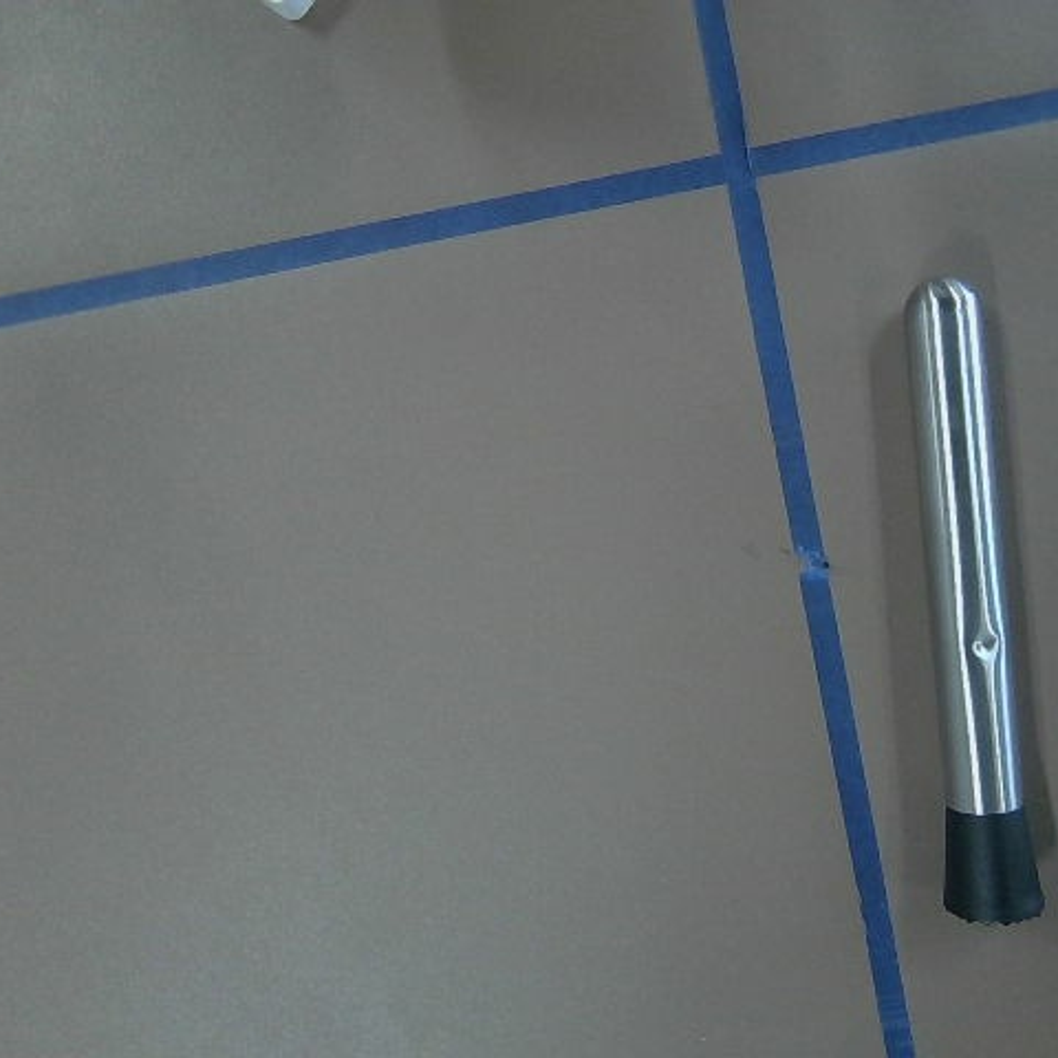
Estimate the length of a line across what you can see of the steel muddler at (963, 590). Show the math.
Actual span ~ 21.1 cm
Opposite edges: (933, 280), (996, 921)
Span in pixels = sqrt((996 - 933)**2 + (921 - 280)**2) = 644 px
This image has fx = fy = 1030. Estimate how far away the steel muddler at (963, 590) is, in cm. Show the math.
Distance from the camera = focal length * actual span / span in pixels = 1030 * 21.1 / 644 = 33.7 cm
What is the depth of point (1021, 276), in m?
0.343
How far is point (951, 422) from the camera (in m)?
0.333
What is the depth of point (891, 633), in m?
0.351
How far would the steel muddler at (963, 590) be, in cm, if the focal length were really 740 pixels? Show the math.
Distance from the camera = focal length * actual span / span in pixels = 740 * 21.1 / 644 = 24.2 cm
